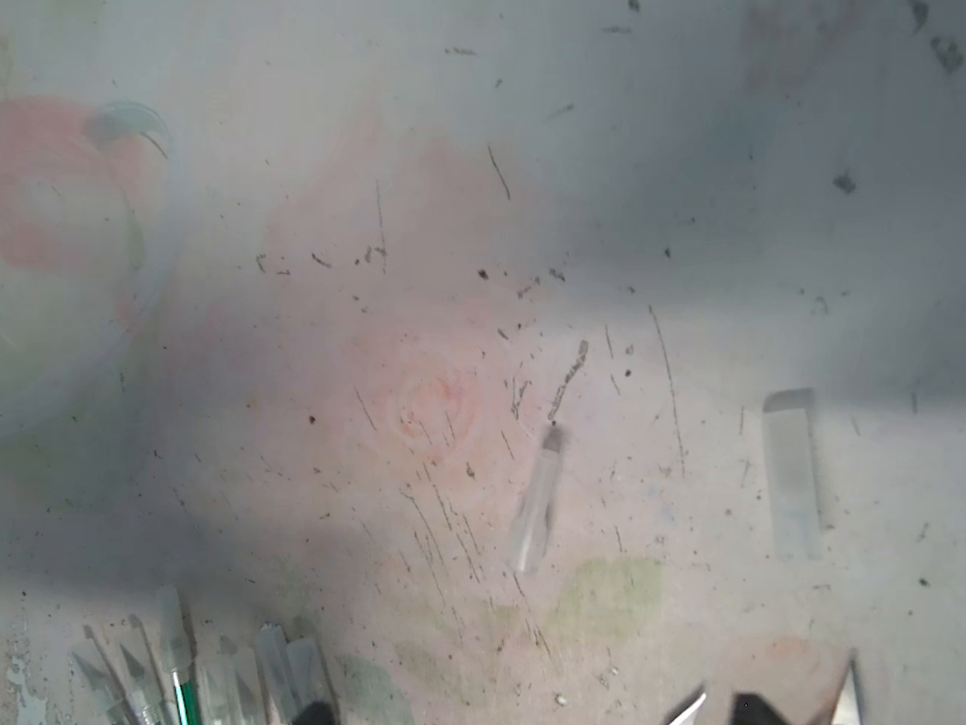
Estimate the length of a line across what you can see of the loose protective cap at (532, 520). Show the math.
Actual size ≈ 5.3 cm
Edge pixels: (523, 573), (550, 425)
Size in pixels = sqrt((550 - 523)^2 + (573 - 425)^2) = 150 px
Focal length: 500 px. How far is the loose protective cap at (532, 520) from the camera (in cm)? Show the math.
Distance = focal length * actual size / size in pixels = 500 * 5.3 / 150 = 17.7 cm
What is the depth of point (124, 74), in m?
0.216
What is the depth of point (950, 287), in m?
0.131
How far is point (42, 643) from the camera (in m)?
0.315
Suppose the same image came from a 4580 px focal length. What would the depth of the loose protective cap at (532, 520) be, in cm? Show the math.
Distance = focal length * actual size / size in pixels = 4580 * 5.3 / 150 = 161.8 cm
